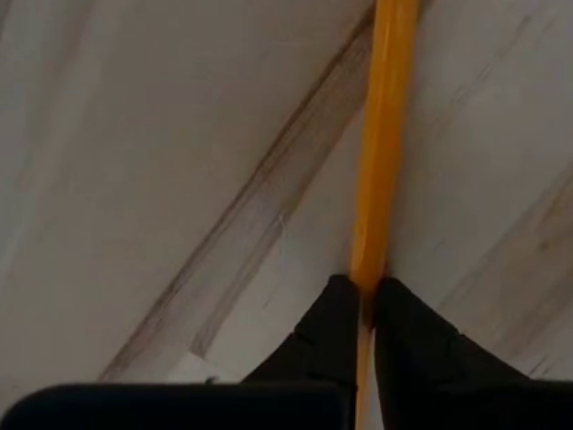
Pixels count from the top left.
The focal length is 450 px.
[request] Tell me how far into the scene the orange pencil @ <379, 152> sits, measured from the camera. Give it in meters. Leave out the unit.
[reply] 0.081
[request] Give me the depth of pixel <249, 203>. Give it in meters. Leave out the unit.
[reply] 0.090
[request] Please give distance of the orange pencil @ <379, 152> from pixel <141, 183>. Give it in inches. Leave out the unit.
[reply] 1.8
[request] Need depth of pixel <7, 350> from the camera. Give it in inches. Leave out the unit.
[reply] 4.5
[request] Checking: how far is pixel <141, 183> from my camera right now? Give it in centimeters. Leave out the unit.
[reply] 9.0
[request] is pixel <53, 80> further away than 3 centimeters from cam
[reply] Yes
